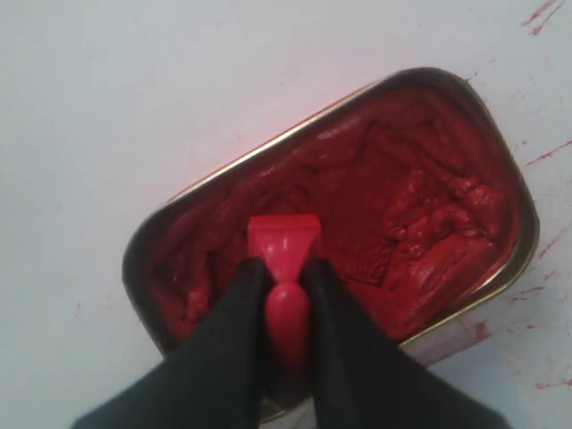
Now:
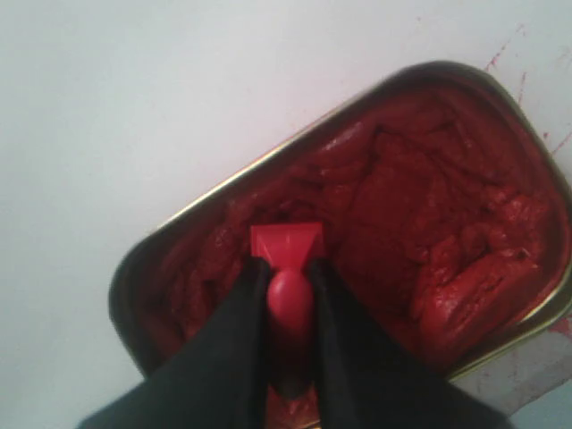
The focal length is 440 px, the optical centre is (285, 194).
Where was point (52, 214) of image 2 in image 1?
out of view
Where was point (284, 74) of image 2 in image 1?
[291, 37]
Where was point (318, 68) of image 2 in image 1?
[324, 43]
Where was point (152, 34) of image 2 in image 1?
out of view
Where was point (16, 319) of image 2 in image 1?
out of view
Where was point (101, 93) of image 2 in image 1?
out of view
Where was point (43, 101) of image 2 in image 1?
out of view
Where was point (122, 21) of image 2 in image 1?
out of view
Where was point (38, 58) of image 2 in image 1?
out of view
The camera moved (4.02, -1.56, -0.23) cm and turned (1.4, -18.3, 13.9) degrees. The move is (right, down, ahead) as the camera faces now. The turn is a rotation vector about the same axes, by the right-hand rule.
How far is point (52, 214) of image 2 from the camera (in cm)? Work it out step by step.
Same point in image 1: out of view, so can't triangulate
Depth ≈ 18.9 cm
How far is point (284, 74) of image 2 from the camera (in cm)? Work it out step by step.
Same point in image 1: (291, 37)
Lens distortion: small
Without the rotation = (291, 37) rotated by (-1.4, 18.3, -13.9) degrees = (396, 28)
Parallax in x = 396 − 284 = 112 px
Pixels from centre = 396 − 285 = 111 px
Depth = (focal length × move right − pixels from centre × move ahead) / parallax = (440 × 4.02 − 111 × (-0.23)) / 112 = (1768.8 − (-25.53)) / 112 = 1794.33 / 112 = 16.0 cm
